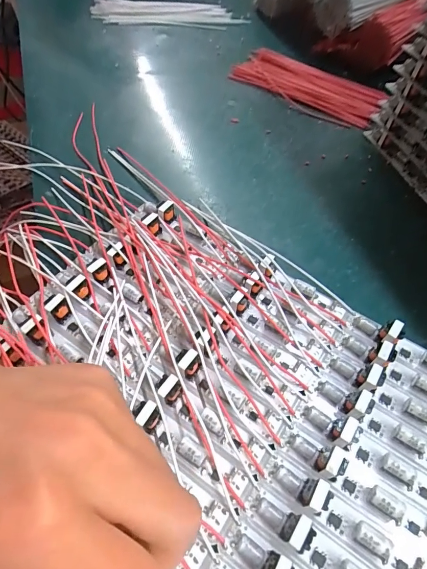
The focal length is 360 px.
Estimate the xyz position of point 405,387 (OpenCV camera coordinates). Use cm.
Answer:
(9.5, 5.1, 18.0)

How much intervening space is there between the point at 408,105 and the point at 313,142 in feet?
0.224

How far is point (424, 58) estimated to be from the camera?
23.0 centimetres

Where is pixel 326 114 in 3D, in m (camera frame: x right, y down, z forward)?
(0.099, -0.149, 0.318)

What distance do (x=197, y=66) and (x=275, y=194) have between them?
0.644 feet

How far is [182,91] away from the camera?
34.9 cm

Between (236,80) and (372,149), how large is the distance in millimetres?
146

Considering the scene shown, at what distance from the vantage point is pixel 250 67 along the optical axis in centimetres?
34.7

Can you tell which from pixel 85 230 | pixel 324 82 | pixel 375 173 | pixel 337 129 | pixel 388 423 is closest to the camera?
pixel 388 423

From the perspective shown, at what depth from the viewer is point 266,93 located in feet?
1.104

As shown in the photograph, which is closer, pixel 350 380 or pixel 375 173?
pixel 350 380

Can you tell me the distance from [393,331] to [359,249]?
2.71 inches

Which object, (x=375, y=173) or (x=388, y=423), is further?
(x=375, y=173)

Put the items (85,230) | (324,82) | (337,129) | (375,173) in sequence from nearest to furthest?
(85,230)
(375,173)
(337,129)
(324,82)

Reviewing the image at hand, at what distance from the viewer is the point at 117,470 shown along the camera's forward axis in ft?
0.346

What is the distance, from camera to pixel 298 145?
29.3cm

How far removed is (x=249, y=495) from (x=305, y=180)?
0.685 ft

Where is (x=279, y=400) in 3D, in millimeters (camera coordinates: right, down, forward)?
(32, 56, 176)

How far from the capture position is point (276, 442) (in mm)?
165

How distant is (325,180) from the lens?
0.269 metres

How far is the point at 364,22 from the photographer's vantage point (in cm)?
31.5

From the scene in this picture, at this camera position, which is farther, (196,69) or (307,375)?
(196,69)

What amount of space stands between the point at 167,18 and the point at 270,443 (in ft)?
1.543
